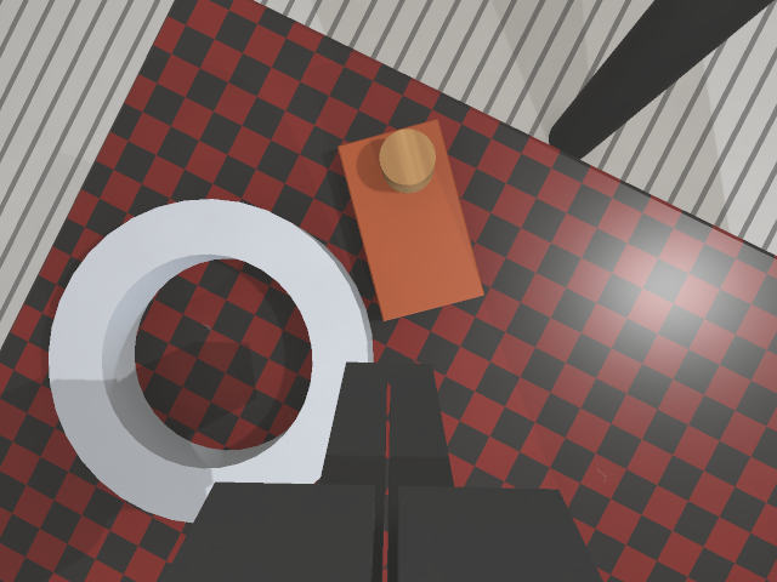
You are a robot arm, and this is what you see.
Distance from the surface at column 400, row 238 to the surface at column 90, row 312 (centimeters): 11.4 cm
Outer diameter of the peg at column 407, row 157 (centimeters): 1.9 cm
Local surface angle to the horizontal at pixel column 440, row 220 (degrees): 0°
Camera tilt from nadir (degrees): 3°
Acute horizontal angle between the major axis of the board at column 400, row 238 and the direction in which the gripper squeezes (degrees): 74°
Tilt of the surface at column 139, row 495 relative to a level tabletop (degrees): 0°
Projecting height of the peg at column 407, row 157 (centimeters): 1.6 cm
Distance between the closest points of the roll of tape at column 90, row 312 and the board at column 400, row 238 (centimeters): 0.6 cm
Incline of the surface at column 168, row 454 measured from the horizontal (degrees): 89°
